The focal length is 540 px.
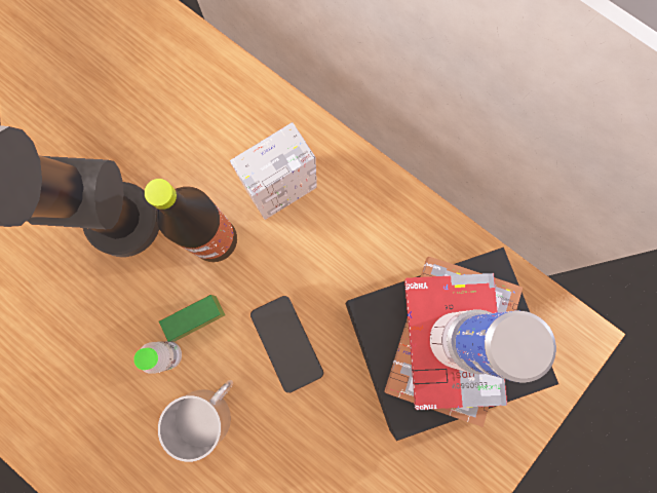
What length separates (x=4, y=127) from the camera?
1.503 ft

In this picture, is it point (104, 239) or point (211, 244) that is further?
point (104, 239)

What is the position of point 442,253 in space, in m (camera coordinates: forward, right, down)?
(0.870, 0.184, 0.011)

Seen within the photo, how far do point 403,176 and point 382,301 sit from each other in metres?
0.231

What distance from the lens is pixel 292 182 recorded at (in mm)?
772

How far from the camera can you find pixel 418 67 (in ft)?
3.325

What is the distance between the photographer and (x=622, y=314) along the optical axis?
1748mm

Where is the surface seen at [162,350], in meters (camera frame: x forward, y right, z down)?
(0.759, -0.237, 0.149)

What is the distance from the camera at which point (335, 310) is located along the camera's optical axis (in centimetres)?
85.4

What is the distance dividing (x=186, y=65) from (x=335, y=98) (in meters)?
0.569

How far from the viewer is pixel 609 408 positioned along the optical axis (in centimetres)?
170.3

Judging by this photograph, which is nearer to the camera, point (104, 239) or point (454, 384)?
point (454, 384)

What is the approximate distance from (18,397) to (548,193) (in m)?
1.023

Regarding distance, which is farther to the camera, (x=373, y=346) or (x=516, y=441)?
(x=516, y=441)

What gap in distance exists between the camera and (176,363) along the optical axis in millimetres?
817

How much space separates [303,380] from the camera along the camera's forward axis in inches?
32.63

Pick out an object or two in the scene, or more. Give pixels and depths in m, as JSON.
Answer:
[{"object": "bottle", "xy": [192, 220], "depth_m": 0.650}, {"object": "phone", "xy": [286, 344], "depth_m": 0.837}, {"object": "block", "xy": [191, 318], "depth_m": 0.806}, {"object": "book", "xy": [425, 365], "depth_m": 0.729}]

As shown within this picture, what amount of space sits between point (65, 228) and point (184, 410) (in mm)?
357
